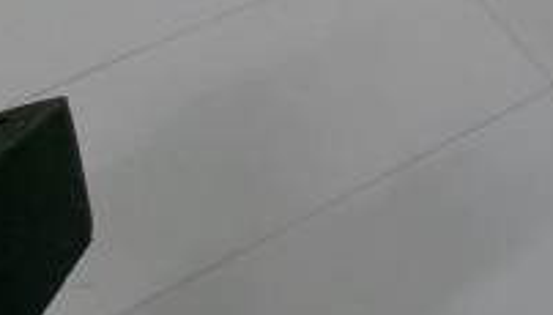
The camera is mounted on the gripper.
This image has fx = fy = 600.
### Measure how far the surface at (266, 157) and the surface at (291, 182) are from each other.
roughly 0.5 inches

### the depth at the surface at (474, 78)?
roughly 8.8 inches

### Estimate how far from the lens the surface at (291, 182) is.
roughly 8.2 inches

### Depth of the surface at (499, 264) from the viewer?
roughly 7.4 inches

